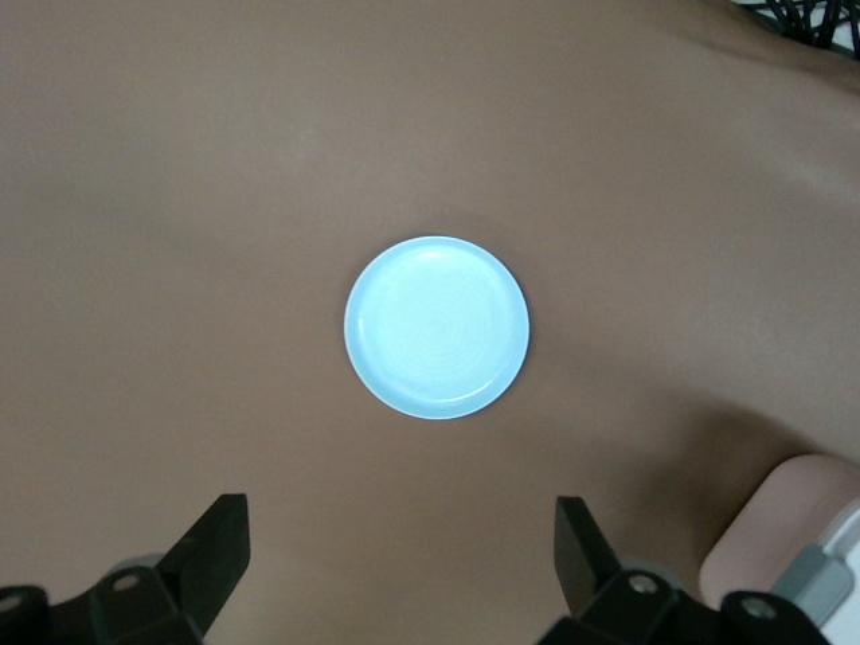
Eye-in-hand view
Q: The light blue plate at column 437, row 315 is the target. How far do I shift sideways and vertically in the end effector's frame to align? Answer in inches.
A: right by 0.5 in; up by 1.7 in
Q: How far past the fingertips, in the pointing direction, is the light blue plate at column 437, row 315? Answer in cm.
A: 37.3 cm
